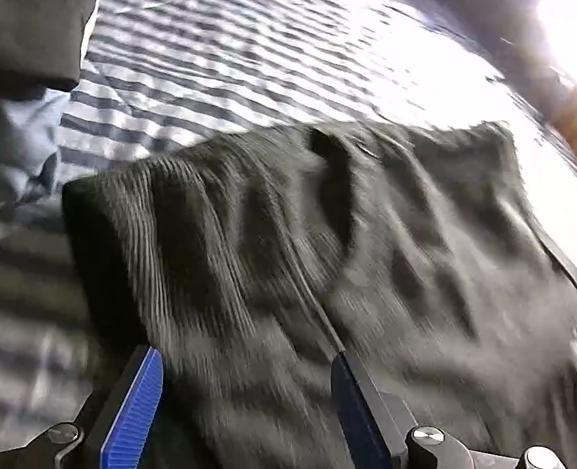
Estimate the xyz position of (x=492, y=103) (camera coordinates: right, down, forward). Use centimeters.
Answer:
(36.6, -23.2, 62.3)

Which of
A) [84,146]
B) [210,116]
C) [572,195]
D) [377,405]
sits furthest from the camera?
[572,195]

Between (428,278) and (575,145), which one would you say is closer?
(428,278)

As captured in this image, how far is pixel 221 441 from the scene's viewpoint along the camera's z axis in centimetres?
13.5

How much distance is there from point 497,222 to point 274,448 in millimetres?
263

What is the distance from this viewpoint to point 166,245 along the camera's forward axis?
6.25 inches

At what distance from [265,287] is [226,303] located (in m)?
0.02

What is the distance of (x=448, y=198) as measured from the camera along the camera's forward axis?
0.945 ft

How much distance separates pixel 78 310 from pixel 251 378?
80 mm

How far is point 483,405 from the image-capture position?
0.664ft

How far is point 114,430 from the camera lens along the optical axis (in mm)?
71

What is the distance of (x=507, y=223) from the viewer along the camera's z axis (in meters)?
0.31

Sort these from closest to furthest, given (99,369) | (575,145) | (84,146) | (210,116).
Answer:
(99,369) < (84,146) < (210,116) < (575,145)

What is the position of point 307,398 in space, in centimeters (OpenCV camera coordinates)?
(0.9, 6.6, 15.4)

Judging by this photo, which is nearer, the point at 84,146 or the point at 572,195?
the point at 84,146

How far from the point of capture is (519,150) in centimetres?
57.6

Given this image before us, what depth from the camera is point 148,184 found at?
0.543 feet

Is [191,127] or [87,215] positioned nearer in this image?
[87,215]

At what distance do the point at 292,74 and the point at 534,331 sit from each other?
11.94 inches

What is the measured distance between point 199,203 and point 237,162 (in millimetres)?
35

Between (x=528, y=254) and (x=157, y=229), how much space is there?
12.01 inches

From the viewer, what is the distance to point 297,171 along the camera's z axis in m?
0.22

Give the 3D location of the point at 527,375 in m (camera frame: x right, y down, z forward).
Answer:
(0.170, 0.096, 0.233)
